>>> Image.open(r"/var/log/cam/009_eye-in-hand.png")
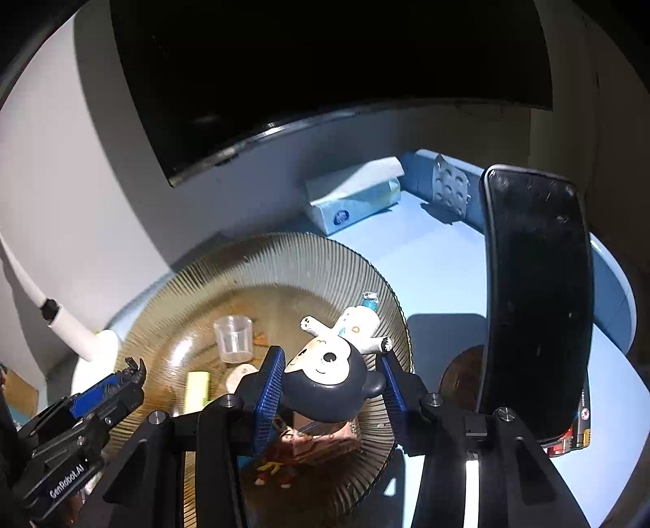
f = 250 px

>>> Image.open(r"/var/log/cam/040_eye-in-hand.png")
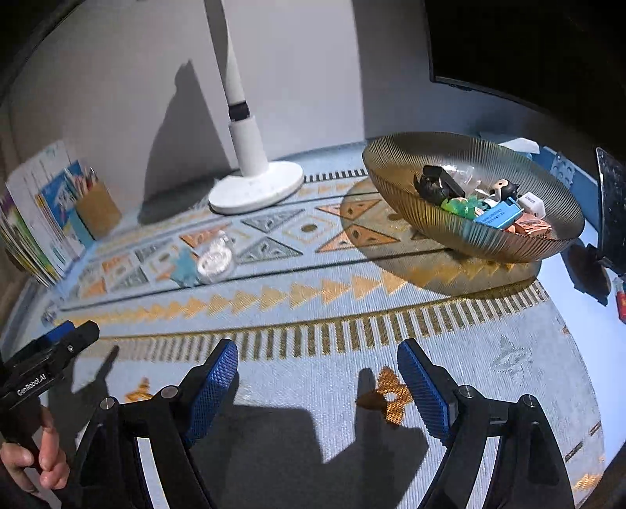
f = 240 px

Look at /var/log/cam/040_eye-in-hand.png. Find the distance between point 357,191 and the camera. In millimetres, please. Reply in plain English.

That's 312 mm.

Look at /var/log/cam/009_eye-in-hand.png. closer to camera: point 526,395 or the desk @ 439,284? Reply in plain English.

Point 526,395 is closer.

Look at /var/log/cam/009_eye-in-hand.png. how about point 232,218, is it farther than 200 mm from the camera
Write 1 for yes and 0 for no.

1

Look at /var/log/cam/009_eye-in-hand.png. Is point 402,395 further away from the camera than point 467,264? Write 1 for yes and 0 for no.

0

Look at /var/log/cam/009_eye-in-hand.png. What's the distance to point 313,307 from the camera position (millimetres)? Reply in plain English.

Its depth is about 255 mm.

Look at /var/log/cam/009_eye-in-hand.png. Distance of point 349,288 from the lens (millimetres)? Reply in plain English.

Roughly 210 mm from the viewpoint.

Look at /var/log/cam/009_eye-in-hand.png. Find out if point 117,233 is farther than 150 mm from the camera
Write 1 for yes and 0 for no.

1

